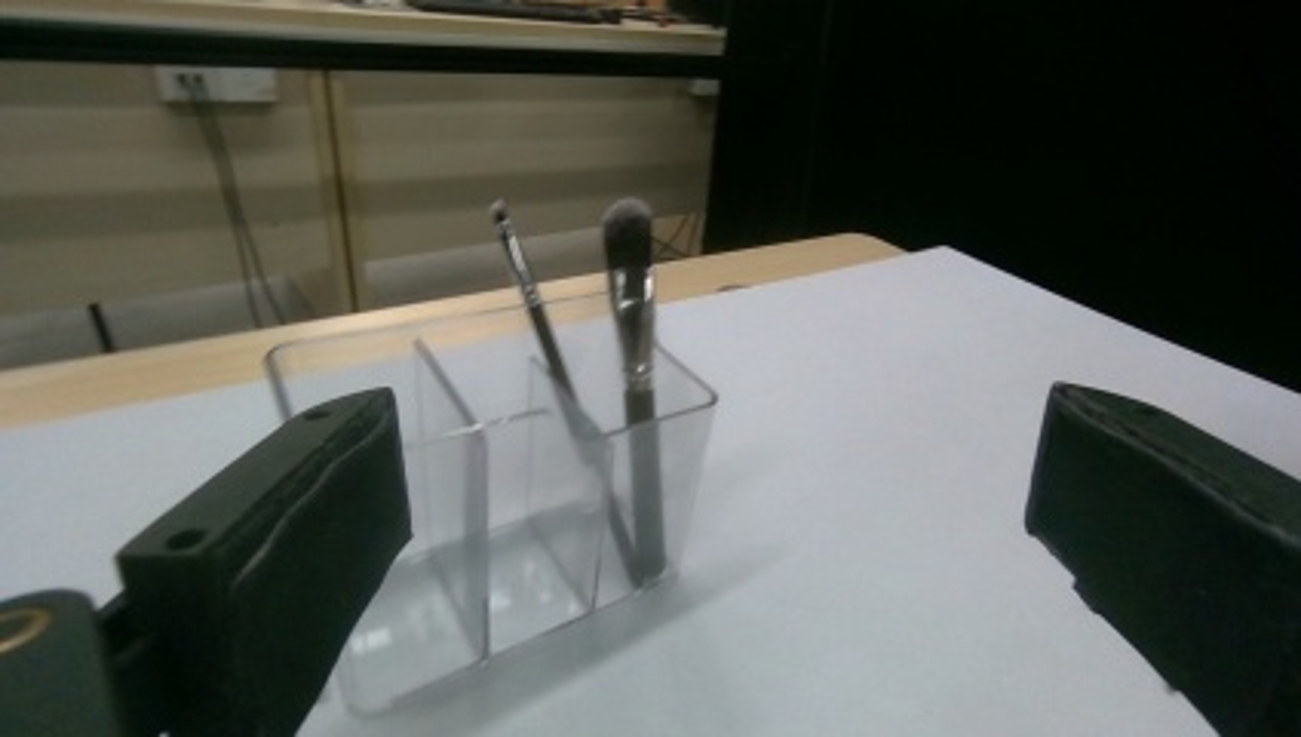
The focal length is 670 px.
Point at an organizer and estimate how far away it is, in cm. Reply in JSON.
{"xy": [547, 486], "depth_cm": 19.6}
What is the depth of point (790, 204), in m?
1.557
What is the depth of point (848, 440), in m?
0.363
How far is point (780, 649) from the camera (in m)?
0.244
